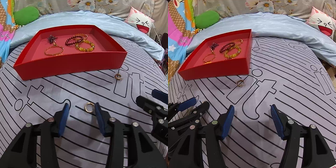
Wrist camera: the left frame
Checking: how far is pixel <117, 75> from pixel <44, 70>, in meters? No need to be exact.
0.16 metres
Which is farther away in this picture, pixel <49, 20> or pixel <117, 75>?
pixel <49, 20>
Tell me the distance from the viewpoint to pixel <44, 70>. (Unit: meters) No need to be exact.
0.14 metres
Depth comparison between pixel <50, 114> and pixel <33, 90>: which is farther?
pixel <33, 90>
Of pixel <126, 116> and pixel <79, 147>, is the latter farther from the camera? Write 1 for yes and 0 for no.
0
